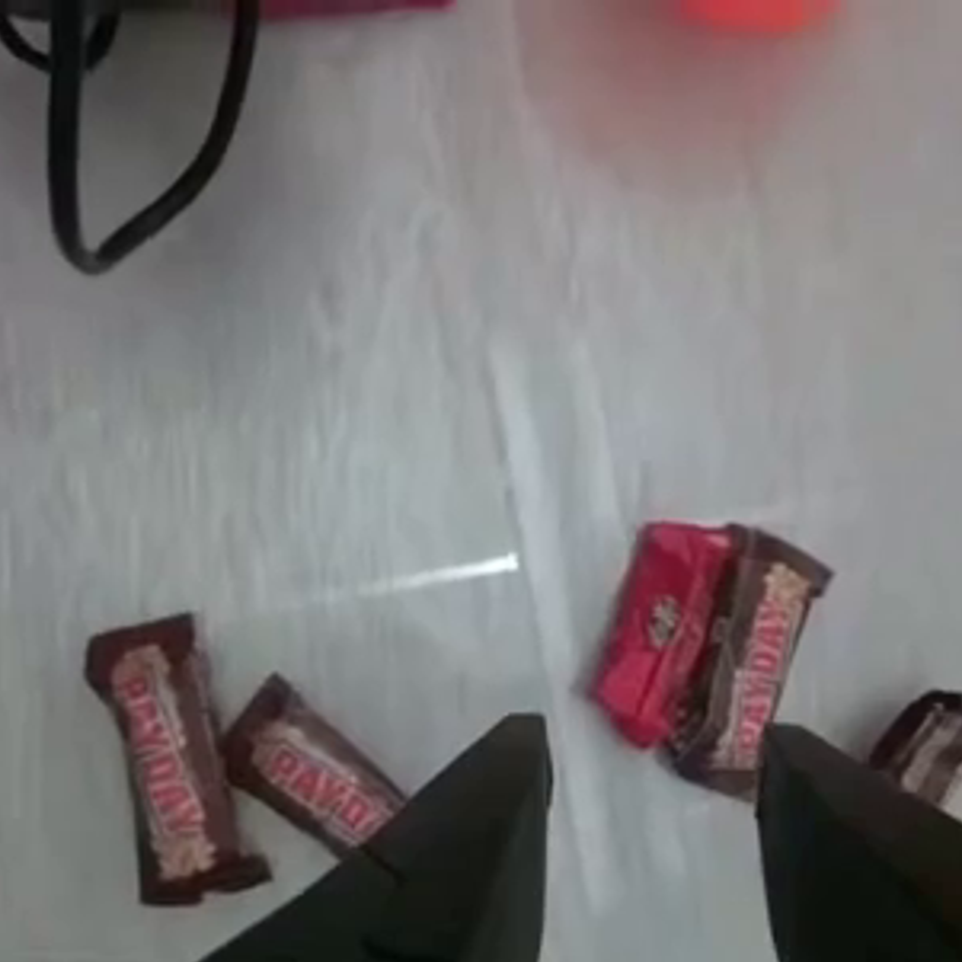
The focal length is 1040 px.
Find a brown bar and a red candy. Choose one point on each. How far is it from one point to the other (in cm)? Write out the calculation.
Brown bar: at (145, 659), depth ~ 34.3 cm
Red candy: at (682, 554), depth ~ 37.7 cm
Difference across the image ~ 18.6 cm
Depth difference = 37.7 - 34.3 = 3.4 cm
Total distance = sqrt(difference across the image**2 + depth difference**2) = sqrt(18.6**2 + 3.4**2) = 18.9 cm
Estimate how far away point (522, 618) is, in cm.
38.3
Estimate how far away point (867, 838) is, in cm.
7.7
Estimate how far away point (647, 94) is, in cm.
40.7
